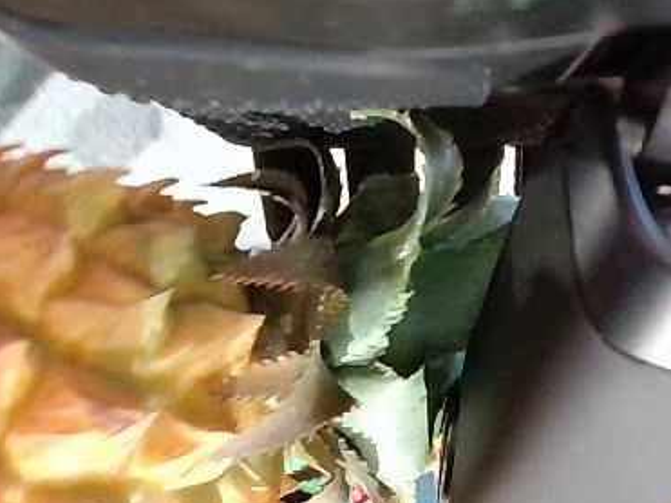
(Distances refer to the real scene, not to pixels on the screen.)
| distance the spot at pixel x=453, y=132 to the spot at pixel x=519, y=350 | 3 centimeters |
| nearest pick (the spot at pixel x=545, y=370, the spot at pixel x=453, y=132) | The spot at pixel x=545, y=370 |
| measured depth of the spot at pixel x=626, y=471 | 6 centimeters |
| camera proximity the spot at pixel x=346, y=371 vs the spot at pixel x=519, y=350 | The spot at pixel x=519, y=350 |
| the spot at pixel x=37, y=199 distance to camera | 10 centimeters |
| the spot at pixel x=346, y=371 to the spot at pixel x=626, y=471 dist | 4 centimeters |
| the spot at pixel x=498, y=306 z-depth | 6 centimeters |
